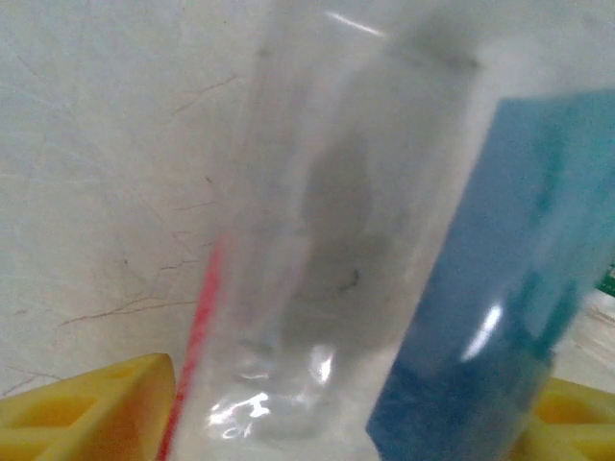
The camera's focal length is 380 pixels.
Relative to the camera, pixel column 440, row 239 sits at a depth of 0.101 metres.
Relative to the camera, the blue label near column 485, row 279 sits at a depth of 0.105 metres.
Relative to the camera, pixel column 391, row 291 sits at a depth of 0.102 metres.
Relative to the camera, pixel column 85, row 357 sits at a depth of 0.094 metres.
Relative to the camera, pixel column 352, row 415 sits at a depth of 0.110 metres.
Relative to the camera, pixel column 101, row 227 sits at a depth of 0.087 metres.
